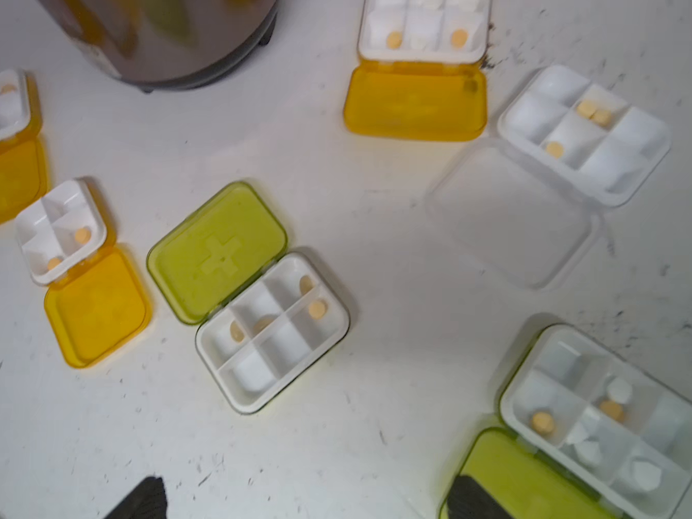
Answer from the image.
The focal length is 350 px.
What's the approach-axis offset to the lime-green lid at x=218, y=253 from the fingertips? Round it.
19 cm
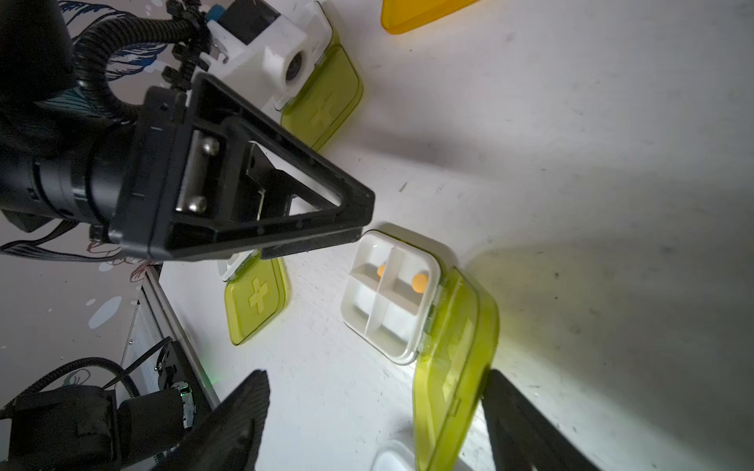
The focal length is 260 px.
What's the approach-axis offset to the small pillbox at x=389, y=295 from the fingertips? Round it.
8 cm
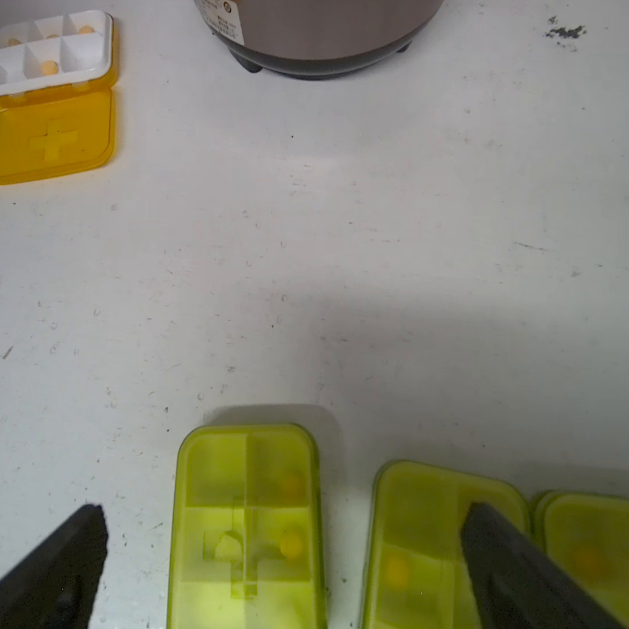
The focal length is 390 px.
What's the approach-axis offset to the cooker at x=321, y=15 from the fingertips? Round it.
20 cm
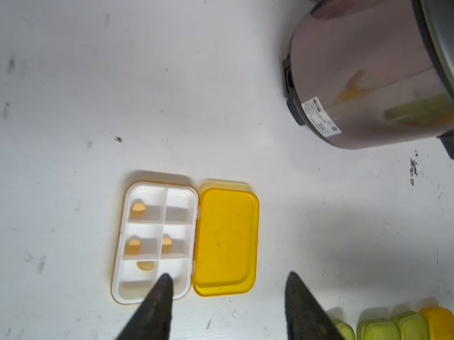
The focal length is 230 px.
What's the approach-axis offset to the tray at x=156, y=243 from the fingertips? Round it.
10 cm
